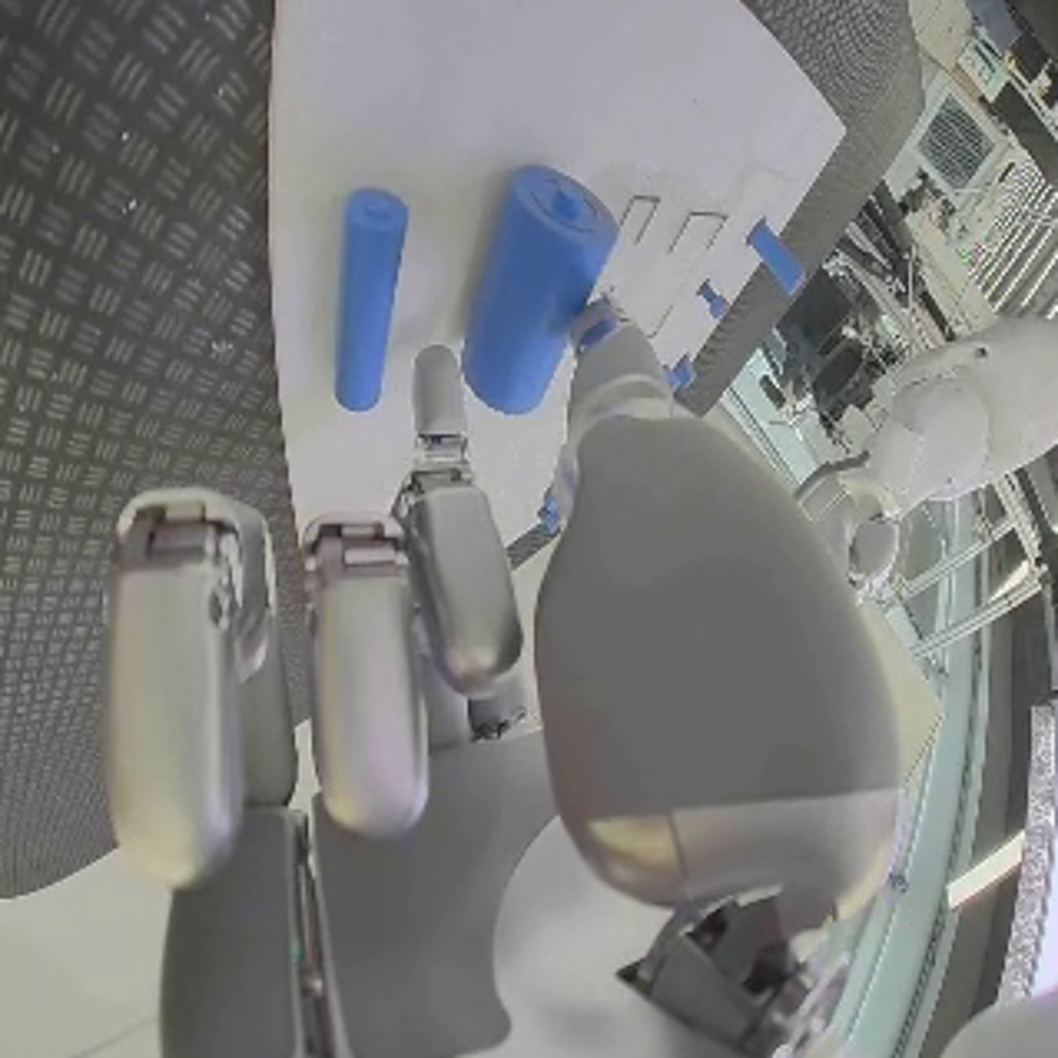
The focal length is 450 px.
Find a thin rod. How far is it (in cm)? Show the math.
Pixel: (366, 296)
Edge pixels: (363, 410), (376, 191)
Size in the image = √((376 - 363)² + (410 - 191)²) = 219 px
Real size ≈ 4.9 cm
Depth = focal length · real size / size in the image = 450 · 4.9 / 219 = 10.1 cm
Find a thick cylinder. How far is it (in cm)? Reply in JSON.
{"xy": [532, 283], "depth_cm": 12.0}
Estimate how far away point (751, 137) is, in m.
0.19
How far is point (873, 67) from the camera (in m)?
0.22
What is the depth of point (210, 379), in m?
0.10
